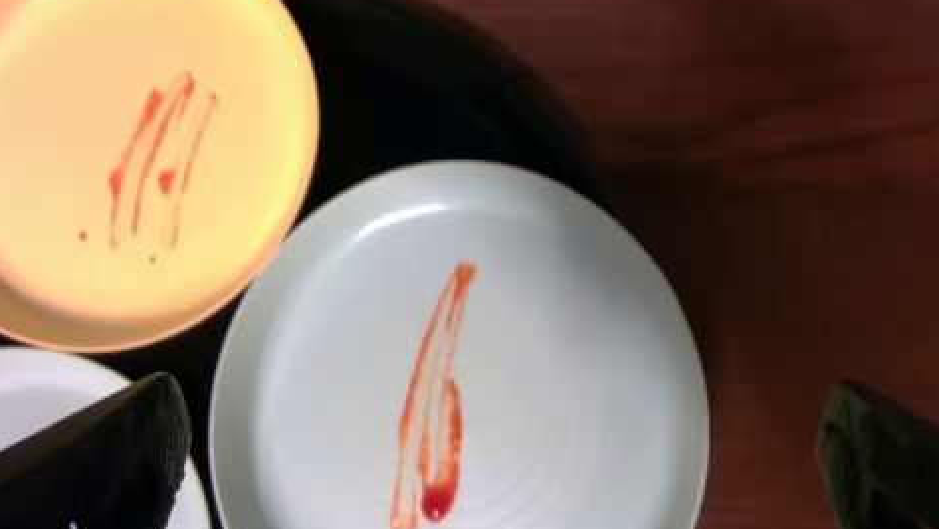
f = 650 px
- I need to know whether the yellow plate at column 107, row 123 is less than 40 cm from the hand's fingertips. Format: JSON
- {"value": true}
